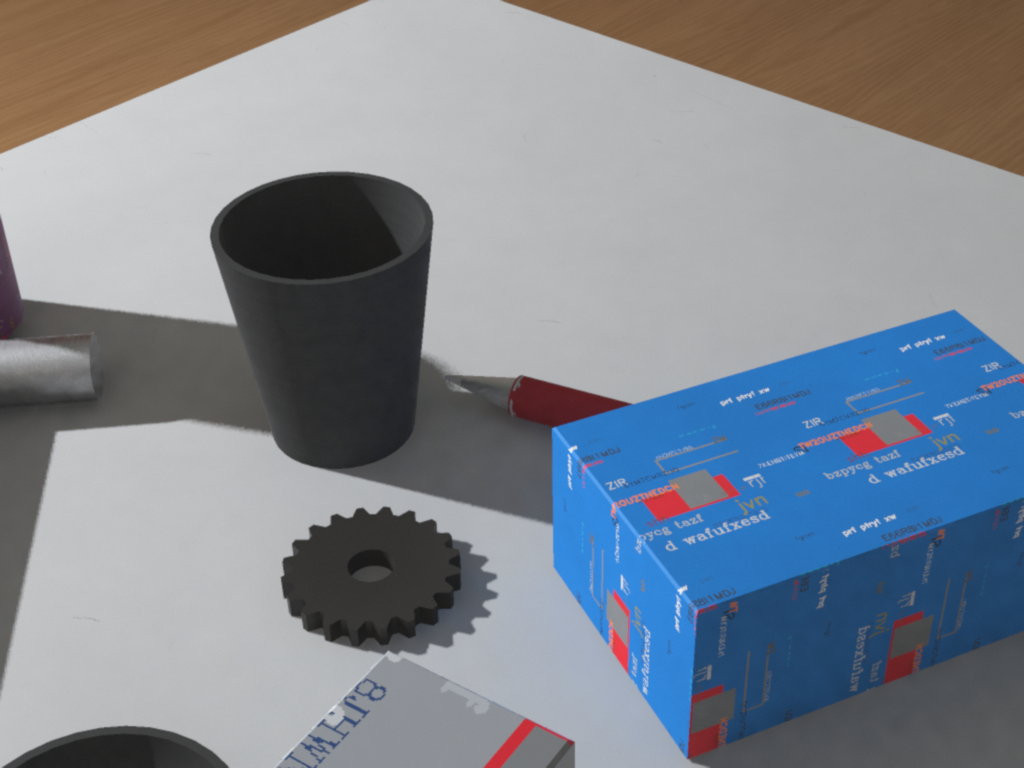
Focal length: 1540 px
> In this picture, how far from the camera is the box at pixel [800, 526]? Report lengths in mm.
456 mm.
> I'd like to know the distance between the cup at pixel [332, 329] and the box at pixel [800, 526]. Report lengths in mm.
177 mm.
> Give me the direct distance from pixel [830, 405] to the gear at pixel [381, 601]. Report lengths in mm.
161 mm.
